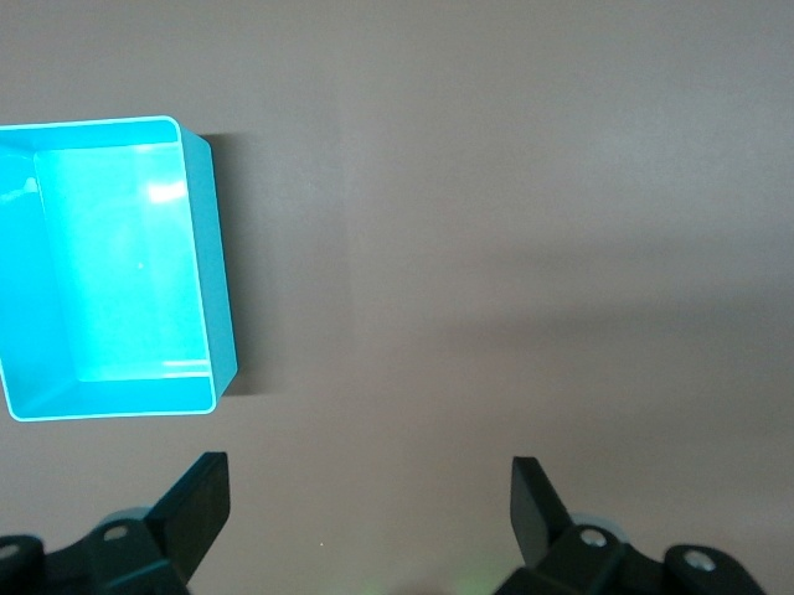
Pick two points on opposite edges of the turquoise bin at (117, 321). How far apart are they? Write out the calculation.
Actual span: about 32.6 cm
Opposite edges: (108, 121), (120, 415)
Apparent span = sqrt((120 - 108)^2 + (415 - 121)^2) = 294 px
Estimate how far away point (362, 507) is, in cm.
67.2
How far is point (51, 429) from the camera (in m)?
0.657
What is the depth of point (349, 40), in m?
0.557
